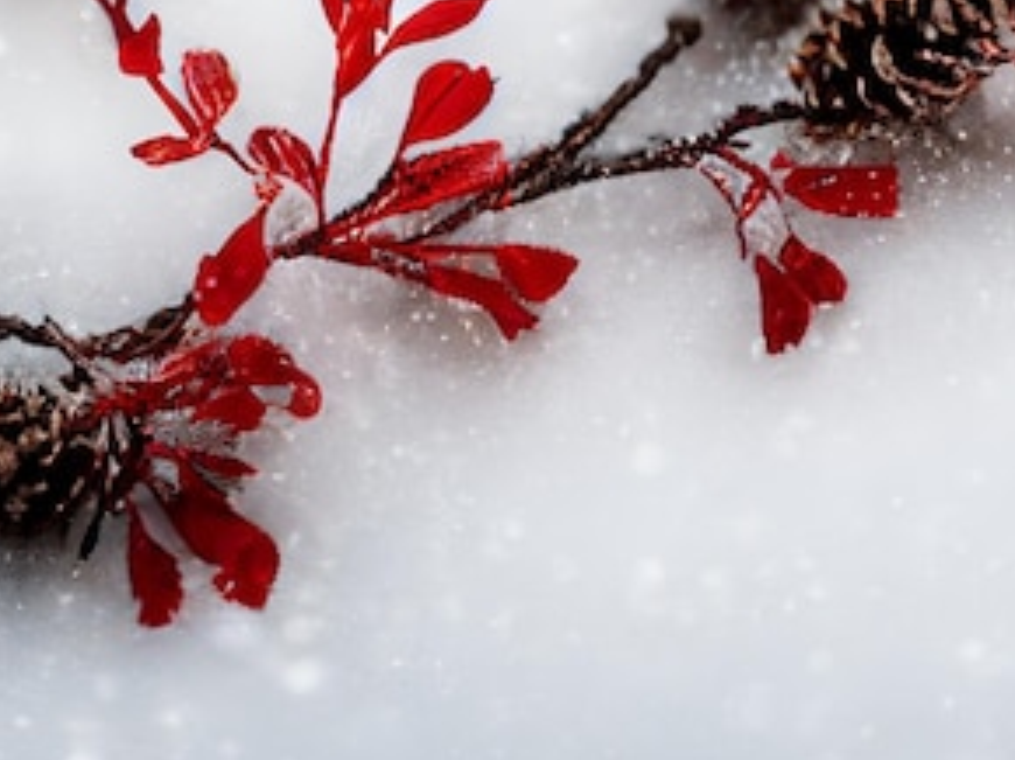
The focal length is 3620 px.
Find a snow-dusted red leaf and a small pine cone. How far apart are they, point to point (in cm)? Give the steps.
Snow-dusted red leaf: at (439, 176), depth ≈ 48.6 cm
Small pine cone: at (29, 457), depth ≈ 47.9 cm
Difference across the image ≈ 6.6 cm
Depth difference = 48.6 − 47.9 = 0.7 cm
Straight-line distance = √(difference across the image² + depth difference²) = √(6.6² + 0.7²) = 6.6 cm
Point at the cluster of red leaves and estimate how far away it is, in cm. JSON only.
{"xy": [288, 152], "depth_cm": 49.0}
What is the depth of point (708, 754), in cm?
48.6
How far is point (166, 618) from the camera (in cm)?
48.1
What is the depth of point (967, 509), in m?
0.492
